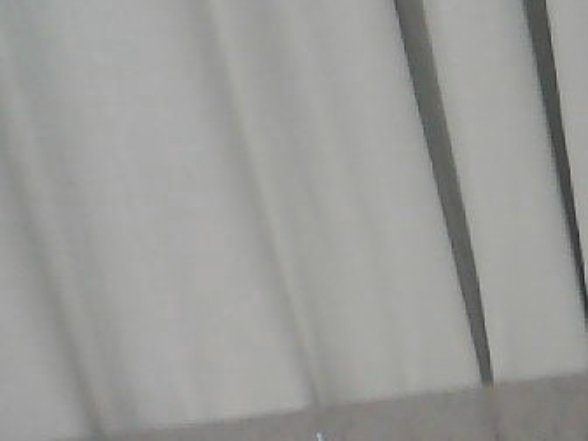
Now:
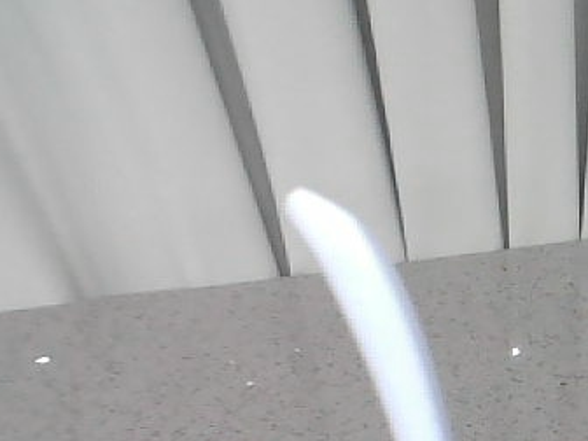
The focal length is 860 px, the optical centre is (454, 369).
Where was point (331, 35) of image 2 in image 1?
[537, 173]
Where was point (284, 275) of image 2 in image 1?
[487, 384]
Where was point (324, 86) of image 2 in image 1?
[529, 215]
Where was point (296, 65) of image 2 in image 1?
[508, 198]
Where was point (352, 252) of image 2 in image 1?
moved
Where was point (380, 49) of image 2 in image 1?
[576, 182]
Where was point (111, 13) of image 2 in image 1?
[371, 166]
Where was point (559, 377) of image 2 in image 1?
out of view
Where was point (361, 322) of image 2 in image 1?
moved
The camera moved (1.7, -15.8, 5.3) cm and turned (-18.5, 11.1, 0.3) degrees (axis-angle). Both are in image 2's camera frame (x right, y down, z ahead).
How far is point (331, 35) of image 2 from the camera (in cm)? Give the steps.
Match in image 1: (537, 173)
Lens distortion: small
Without the rotation = (537, 173) rotated by (18.5, -11.1, -0.3) degrees = (366, -156)
Disparity in y = -156 - 35 = -191 px
Pixels from centre = -156 - 369 = -525 px
Depth = (focal length · move down - pixels from centre · move ahead) / disparity = (860 · (-15.8) - (-525) · 5.3) / (-191) = (-13588 - (-2782.5)) / (-191) = -10805.5 / (-191) = 56.6 cm
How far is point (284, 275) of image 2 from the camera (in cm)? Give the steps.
Match in image 1: (487, 384)
Lens distortion: small
Without the rotation = (487, 384) rotated by (18.5, -11.1, -0.3) degrees = (315, 96)
Disparity in y = 96 - 275 = -179 px
Pixels from centre = 96 - 369 = -273 px
Depth = (focal length · move down - pixels from centre · move ahead) / disparity = (860 · (-15.8) - (-273) · 5.3) / (-179) = (-13588 - (-1446.9)) / (-179) = -12141.1 / (-179) = 67.8 cm
